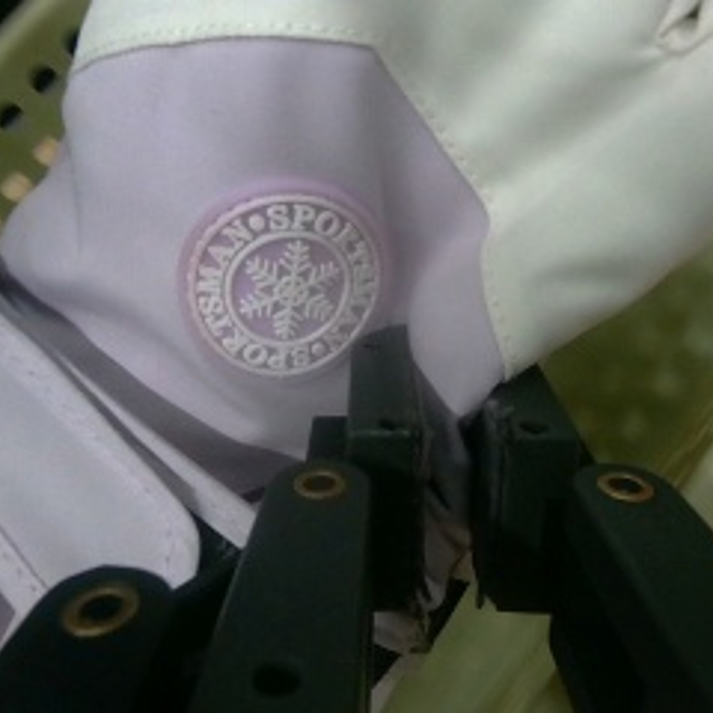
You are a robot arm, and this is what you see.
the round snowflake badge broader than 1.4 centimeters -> yes
